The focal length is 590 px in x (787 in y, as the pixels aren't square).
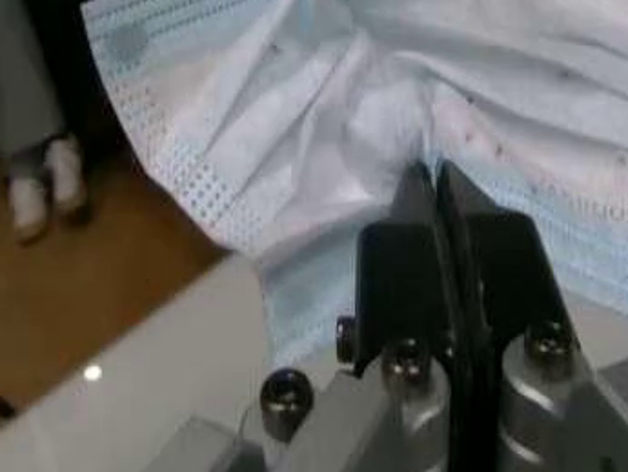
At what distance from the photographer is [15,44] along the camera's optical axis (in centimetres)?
172.1

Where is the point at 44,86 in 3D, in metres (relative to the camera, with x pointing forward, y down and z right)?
(1.774, -0.329, -0.775)

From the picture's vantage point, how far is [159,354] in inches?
12.67

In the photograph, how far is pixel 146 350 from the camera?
0.325 meters

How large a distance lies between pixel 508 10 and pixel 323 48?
0.178ft

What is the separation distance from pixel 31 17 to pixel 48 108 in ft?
0.660

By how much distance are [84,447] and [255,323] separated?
0.304 feet

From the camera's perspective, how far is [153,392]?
30.5 centimetres

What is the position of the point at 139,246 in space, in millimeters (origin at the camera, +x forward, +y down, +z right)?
(1742, 19, -492)

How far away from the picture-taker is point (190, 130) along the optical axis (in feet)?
0.528

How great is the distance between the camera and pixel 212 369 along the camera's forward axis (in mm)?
310

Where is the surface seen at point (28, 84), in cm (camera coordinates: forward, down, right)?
(174.9, -32.7, -81.0)

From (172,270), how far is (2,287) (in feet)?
1.493

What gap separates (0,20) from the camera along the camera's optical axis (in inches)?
67.34

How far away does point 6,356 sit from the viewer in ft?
4.969

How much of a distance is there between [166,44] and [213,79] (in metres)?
0.014

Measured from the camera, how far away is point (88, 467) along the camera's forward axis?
0.922ft
